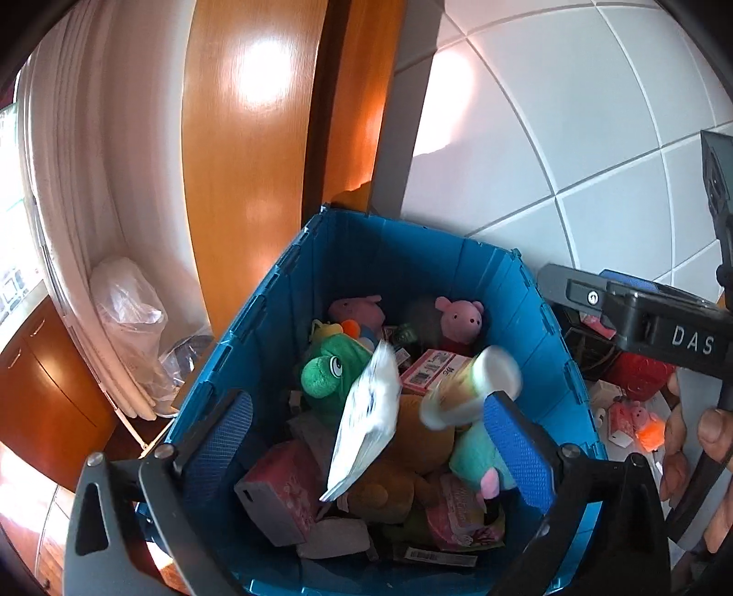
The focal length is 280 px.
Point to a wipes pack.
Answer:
[367, 422]

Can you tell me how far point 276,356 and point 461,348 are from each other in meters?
0.38

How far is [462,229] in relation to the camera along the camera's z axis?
2.071 ft

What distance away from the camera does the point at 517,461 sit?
3.04 inches

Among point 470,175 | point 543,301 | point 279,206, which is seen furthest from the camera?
point 470,175

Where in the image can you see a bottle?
(472, 388)

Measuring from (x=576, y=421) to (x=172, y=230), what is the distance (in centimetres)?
113.1

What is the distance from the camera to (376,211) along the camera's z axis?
642 millimetres

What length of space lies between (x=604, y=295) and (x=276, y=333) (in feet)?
1.05

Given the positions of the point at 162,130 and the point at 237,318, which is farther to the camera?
the point at 162,130

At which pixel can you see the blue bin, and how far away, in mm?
(367, 257), 576 mm

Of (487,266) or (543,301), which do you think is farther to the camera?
(487,266)

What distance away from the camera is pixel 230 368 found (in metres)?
0.22

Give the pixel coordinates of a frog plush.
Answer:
[328, 374]

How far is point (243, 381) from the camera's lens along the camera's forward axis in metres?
0.25

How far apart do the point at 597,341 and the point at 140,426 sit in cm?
182.3

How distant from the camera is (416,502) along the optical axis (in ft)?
0.92

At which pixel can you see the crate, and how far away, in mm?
[284,294], 340 mm

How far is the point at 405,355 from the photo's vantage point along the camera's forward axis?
530mm

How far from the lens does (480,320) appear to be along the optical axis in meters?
0.52

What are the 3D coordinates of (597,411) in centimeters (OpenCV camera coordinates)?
(69.3, 30.0, 58.3)

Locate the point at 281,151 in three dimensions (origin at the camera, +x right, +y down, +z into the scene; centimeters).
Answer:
(-15.2, -28.8, 43.7)
